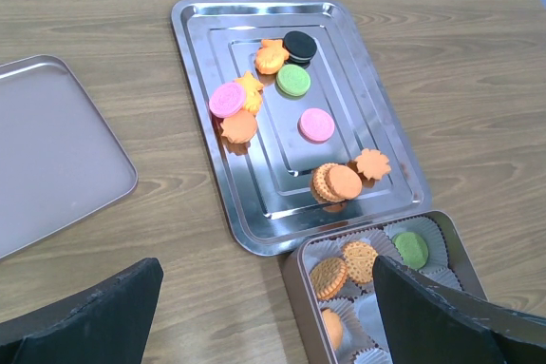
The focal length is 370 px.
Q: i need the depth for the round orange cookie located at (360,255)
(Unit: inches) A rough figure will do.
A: 16 inches
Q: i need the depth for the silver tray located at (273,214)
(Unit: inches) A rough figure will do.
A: 16 inches
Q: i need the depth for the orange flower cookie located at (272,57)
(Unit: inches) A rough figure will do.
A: 18 inches
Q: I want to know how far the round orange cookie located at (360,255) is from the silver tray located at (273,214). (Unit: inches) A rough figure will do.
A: 4 inches
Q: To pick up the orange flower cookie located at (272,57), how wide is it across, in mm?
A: 41 millimeters
